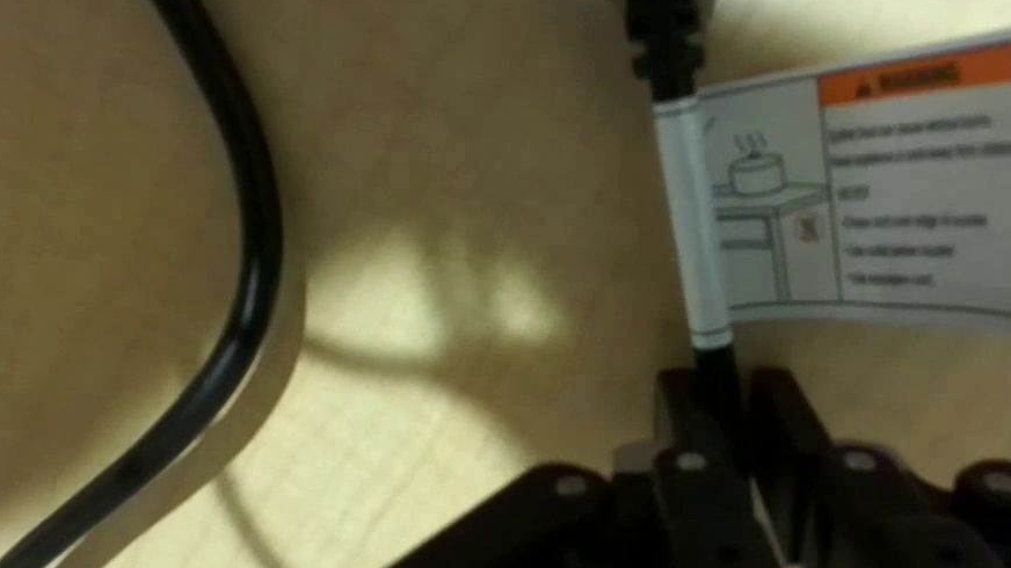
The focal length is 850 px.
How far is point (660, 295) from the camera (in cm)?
17.1
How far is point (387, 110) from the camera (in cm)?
16.6
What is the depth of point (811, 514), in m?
0.136
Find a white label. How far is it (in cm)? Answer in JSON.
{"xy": [878, 153], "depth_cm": 14.2}
